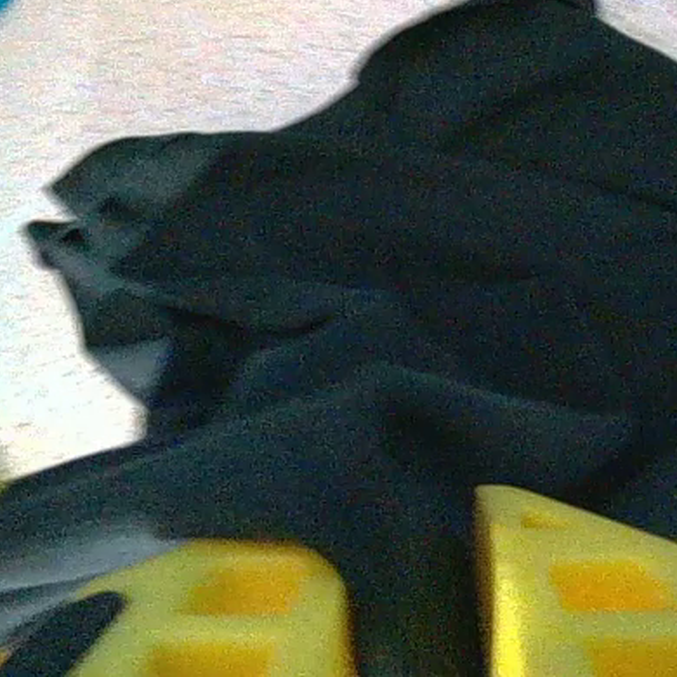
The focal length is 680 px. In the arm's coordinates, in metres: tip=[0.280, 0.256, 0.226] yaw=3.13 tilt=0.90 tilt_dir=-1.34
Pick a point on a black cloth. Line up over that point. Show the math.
Black cloth: at (532, 264)
Going straight down, the gripper lands at: (565, 545)
Error right in the image ≈ -0.004 m
Error up in the image ≈ 0.120 m
Image right, in the arm's axes = (cos(yaw), sin(yaw)) = (cos(3.13), sin(3.13)) = (-1.000, 0.012)
Image up, in the arm's axes = (-sin(yaw), cos(yaw)) = (-0.012, -1.000)
Move = error right · image right + error up · image up = -0.004 · (-1.000, 0.012) + 0.120 · (-0.012, -1.000) = (0.003, -0.120) m
Goal = tip + move = (0.280, 0.256) + (0.003, -0.120) = (0.283, 0.136) m
Length of the move = √(0.003² + (-0.120)²) = 0.120 m
Lined up before the move (within 0.02 m)? 0.120 ≥ 0.02, so no
